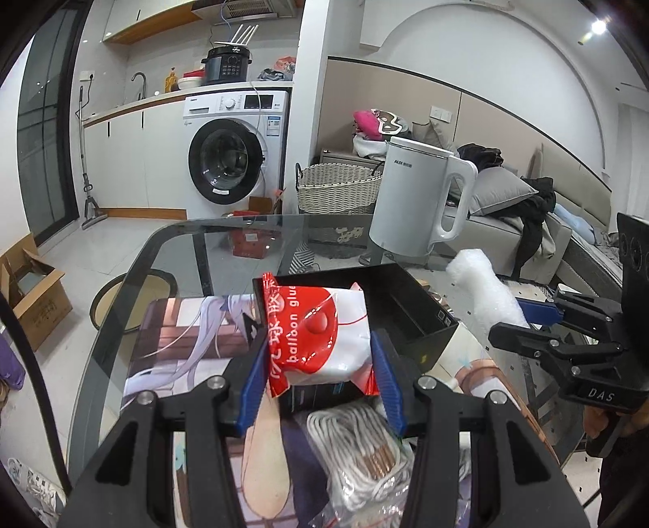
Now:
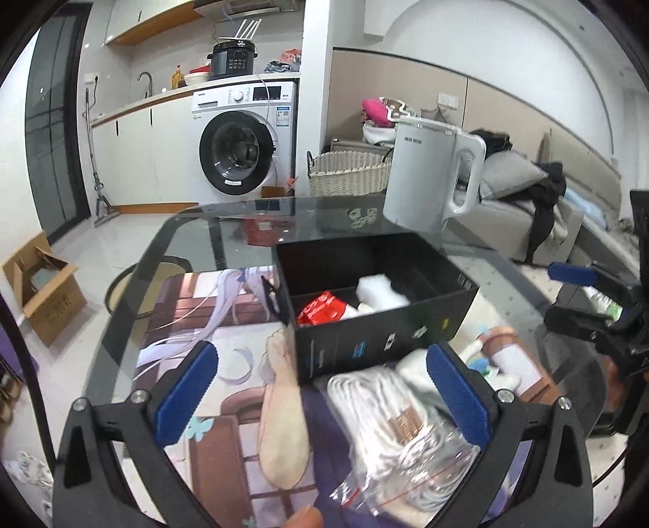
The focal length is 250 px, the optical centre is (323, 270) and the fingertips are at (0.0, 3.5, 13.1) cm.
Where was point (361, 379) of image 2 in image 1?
[338, 415]
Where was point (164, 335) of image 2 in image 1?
[149, 364]
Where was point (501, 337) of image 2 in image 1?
[482, 370]
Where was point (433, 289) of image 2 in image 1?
[414, 322]
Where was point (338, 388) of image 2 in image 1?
[316, 424]
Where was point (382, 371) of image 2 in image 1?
[359, 408]
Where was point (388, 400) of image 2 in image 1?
[363, 437]
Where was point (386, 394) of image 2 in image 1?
[361, 431]
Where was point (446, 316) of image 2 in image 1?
[424, 351]
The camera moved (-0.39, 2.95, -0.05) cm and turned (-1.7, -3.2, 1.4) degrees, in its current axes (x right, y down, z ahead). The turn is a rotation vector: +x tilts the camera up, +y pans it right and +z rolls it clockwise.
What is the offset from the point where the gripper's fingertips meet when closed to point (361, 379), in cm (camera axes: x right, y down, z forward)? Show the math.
Match in image 1: (338, 415)
Lens distortion: too large to triangulate
Depth: about 18.0 cm
Right of the camera: about 3.0 cm
Down from the camera: about 8.5 cm
Offset = (right, down, depth) - fingertips = (3.0, 8.5, 18.0) - (0.0, 3.5, 13.1) = (3.0, 5.0, 4.9) cm
Between the fingers? no
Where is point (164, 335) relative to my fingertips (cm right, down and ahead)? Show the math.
Match in image 1: (149, 364)
Lens distortion: too large to triangulate
Depth: about 22.6 cm
Right of the camera: about -17.3 cm
Down from the camera: about 7.1 cm
Offset = (right, down, depth) - fingertips = (-17.3, 7.1, 22.6) - (0.0, 3.5, 13.1) = (-17.3, 3.6, 9.5) cm
Between the fingers? no
